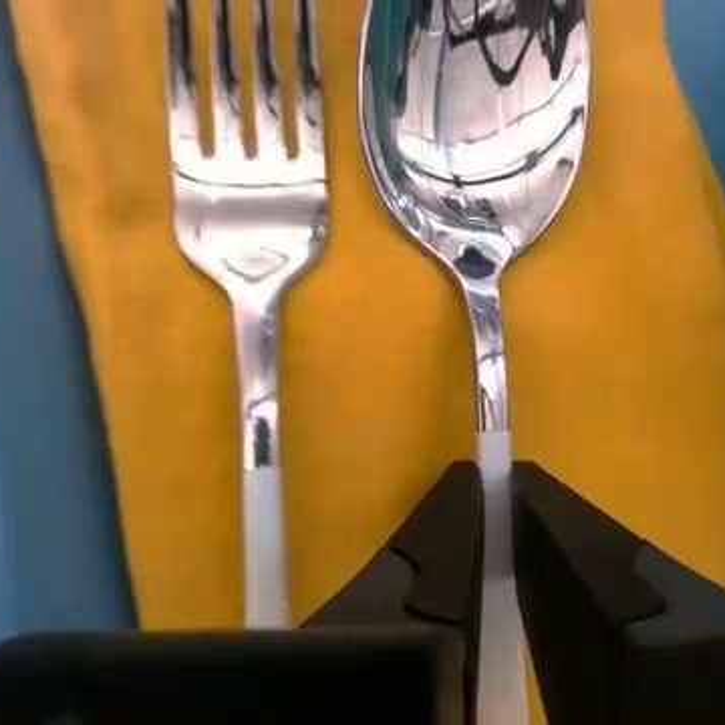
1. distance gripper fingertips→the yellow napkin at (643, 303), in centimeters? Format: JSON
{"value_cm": 4.4}
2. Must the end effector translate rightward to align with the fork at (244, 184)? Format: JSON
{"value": false}
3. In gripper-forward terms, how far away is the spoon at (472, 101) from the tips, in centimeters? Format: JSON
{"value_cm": 2.7}
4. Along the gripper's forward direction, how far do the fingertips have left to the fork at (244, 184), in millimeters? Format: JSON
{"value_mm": 18}
